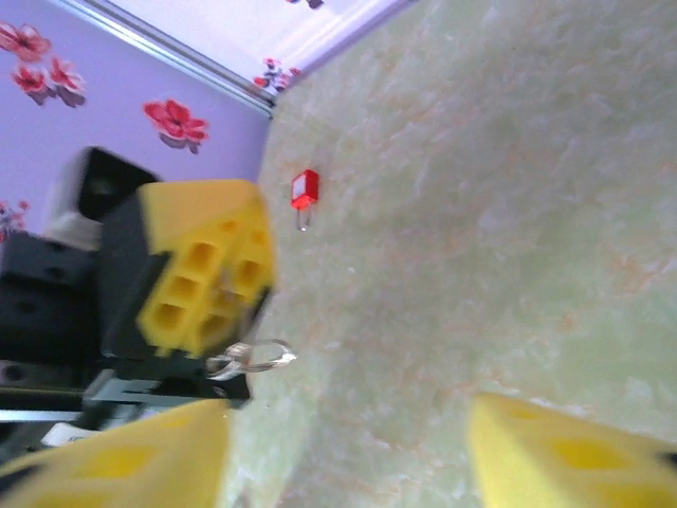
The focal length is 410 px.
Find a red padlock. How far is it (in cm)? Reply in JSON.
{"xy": [307, 184], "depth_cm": 56.9}
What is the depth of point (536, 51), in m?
0.36
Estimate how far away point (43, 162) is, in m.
0.63
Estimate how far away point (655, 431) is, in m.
0.23
